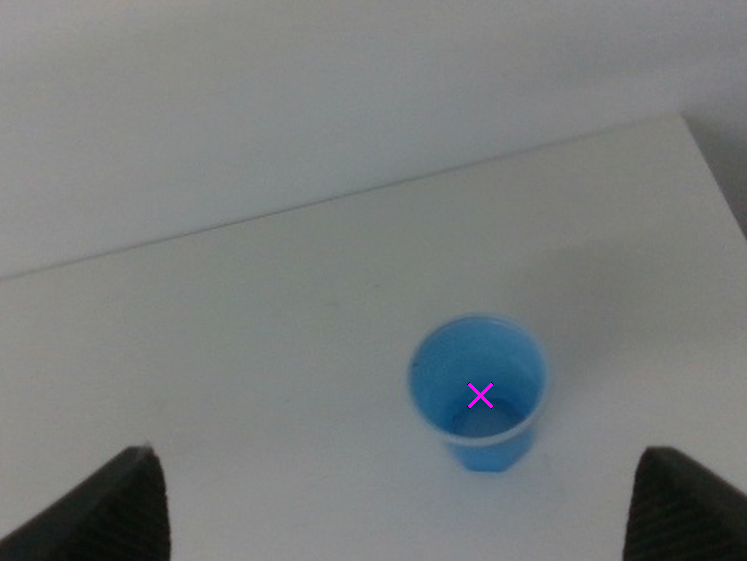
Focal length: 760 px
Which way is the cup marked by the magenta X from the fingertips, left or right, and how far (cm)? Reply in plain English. Estimate: 6.5 centimetres to the right.
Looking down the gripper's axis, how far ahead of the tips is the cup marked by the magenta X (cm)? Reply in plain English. 29.4 centimetres forward.
